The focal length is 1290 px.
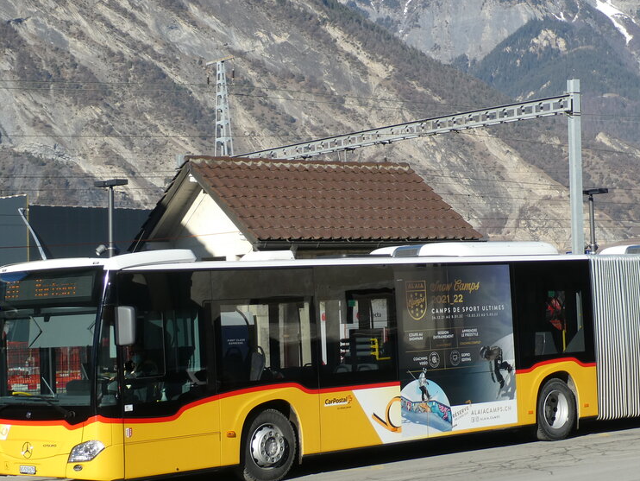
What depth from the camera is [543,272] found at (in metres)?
19.1

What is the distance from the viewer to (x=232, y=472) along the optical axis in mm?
17197

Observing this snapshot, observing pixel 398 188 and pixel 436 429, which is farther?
pixel 398 188

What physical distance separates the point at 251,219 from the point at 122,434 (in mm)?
15541

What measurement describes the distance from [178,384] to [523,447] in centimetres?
579

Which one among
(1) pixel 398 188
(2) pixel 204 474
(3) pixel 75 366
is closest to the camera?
(3) pixel 75 366

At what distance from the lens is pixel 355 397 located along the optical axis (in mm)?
16555

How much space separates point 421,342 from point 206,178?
560 inches

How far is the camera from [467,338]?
17.9 meters

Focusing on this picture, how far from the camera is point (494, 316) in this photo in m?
18.3

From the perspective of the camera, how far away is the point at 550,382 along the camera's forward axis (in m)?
19.1

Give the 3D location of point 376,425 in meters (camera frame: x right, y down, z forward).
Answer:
(0.73, 2.39, 16.71)

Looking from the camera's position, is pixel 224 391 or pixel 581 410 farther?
pixel 581 410

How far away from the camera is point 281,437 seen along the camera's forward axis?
15.9m

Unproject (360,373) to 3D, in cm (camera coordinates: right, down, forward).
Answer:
(52, 171, 1666)

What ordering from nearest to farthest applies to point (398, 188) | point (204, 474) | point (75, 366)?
point (75, 366)
point (204, 474)
point (398, 188)

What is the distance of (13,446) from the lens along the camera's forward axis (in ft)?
49.1

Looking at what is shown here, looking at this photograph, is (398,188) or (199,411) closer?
(199,411)

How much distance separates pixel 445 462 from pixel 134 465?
4.53 meters

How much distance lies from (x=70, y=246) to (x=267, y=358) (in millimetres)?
51444

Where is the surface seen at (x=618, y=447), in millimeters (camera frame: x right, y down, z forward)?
(4121, 2867, 17682)

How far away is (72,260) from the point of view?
15.3 m

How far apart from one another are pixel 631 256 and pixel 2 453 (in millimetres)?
10487
